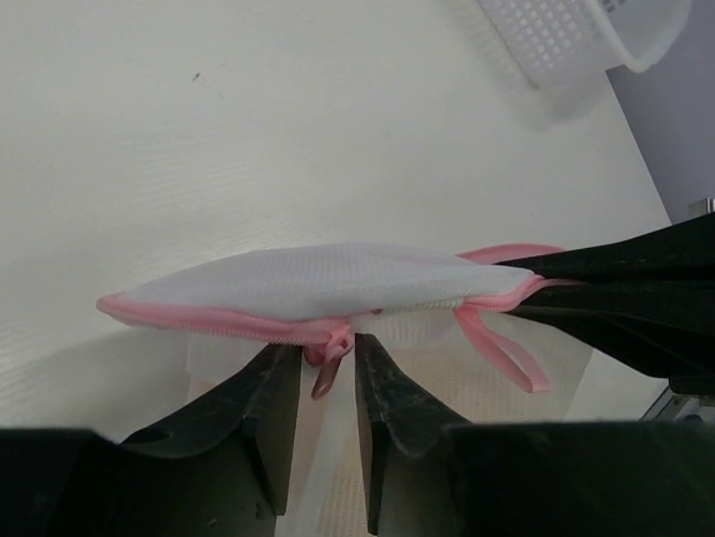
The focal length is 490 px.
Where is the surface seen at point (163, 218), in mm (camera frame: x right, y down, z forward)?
(-113, -29, 282)

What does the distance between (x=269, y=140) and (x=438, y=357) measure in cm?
21.6

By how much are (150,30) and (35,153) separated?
0.112 m

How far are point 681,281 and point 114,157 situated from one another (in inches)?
10.88

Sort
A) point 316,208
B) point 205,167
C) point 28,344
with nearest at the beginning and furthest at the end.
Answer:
point 28,344, point 205,167, point 316,208

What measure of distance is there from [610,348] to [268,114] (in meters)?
0.264

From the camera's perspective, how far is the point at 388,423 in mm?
78

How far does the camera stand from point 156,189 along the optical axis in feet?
0.935

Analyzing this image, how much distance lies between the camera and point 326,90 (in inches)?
14.92

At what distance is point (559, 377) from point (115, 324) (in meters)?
0.216

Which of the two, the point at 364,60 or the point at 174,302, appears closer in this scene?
the point at 174,302

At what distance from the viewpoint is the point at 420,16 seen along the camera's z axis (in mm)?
469

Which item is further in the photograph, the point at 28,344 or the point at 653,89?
the point at 653,89

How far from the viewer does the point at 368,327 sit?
0.540ft

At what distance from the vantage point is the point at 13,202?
0.242 meters

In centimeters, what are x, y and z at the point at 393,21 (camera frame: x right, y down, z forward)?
(3.2, -22.0, 44.5)

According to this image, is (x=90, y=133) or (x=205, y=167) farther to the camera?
(x=205, y=167)

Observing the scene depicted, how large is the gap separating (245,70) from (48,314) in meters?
0.206

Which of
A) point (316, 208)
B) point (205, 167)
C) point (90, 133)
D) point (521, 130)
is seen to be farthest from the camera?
point (521, 130)

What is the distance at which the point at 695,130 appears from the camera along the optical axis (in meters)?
0.650

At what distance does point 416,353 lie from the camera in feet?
0.602

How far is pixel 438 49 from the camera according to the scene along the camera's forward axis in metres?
0.471

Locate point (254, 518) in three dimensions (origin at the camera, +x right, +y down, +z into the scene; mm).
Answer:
(-18, 44, 84)
